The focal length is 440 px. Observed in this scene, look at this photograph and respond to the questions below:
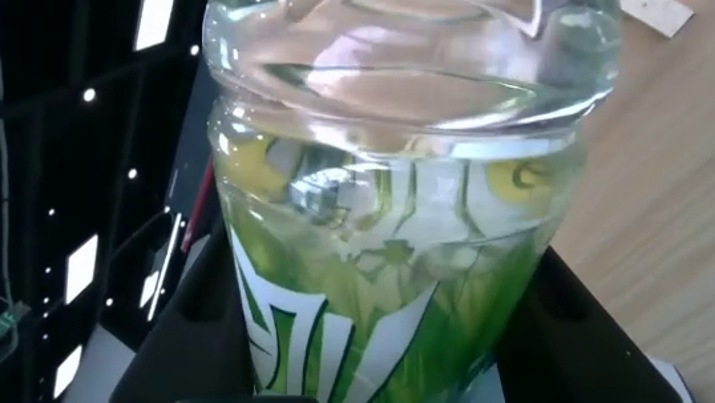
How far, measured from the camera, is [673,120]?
26.1 centimetres

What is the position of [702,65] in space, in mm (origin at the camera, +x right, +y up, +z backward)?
(195, 77, -259)

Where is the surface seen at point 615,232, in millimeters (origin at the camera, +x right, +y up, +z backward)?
(154, -18, -269)

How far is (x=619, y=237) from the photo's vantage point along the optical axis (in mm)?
265

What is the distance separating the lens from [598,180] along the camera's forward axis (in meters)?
0.304

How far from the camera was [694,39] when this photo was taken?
0.910ft

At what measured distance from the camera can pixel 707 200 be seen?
0.218 metres

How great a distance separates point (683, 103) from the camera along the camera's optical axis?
0.849 feet

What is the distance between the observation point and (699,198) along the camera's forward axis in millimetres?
222

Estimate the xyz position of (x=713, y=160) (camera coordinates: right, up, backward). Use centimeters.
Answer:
(17.2, 2.0, -22.2)

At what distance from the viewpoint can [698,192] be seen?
0.737ft

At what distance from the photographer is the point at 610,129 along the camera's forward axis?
317mm
